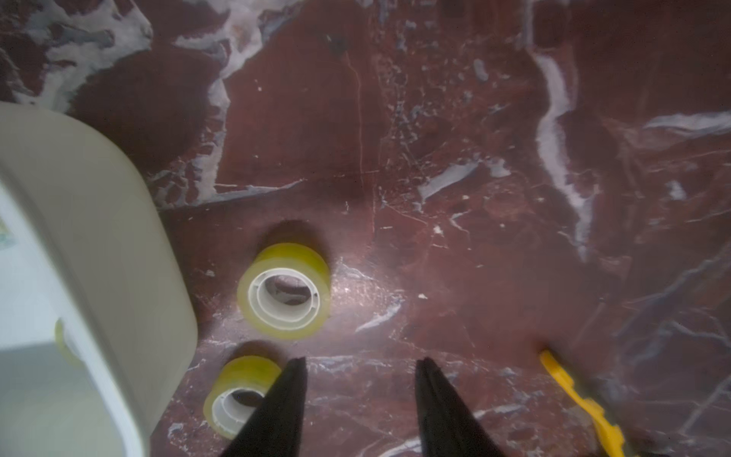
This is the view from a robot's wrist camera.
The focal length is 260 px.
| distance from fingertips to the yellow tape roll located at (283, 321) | 6.1 cm |
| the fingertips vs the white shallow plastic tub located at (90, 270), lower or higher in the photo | lower |
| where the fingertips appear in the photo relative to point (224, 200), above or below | below |
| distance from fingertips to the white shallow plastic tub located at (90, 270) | 9.6 cm |
